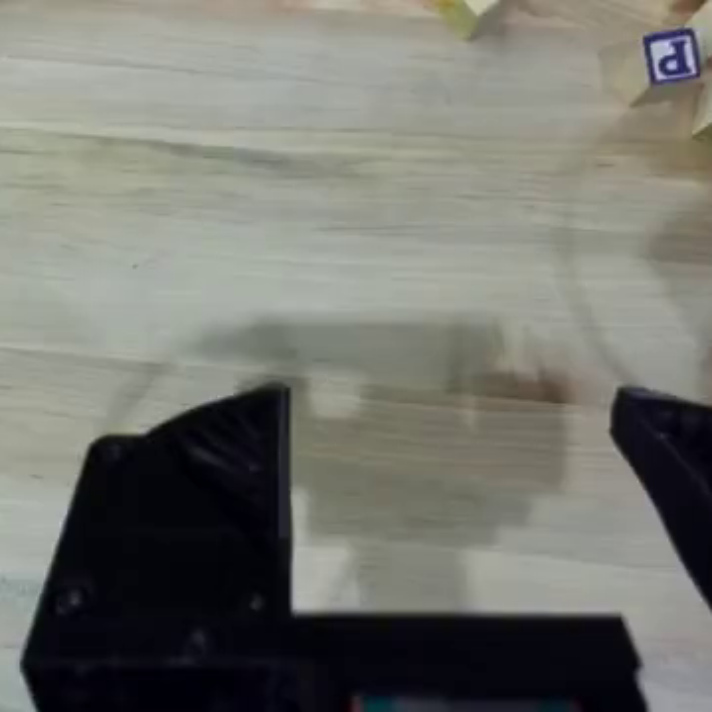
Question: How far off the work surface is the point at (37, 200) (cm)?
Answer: 0.0 cm

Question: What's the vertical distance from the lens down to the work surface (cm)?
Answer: 43.2 cm

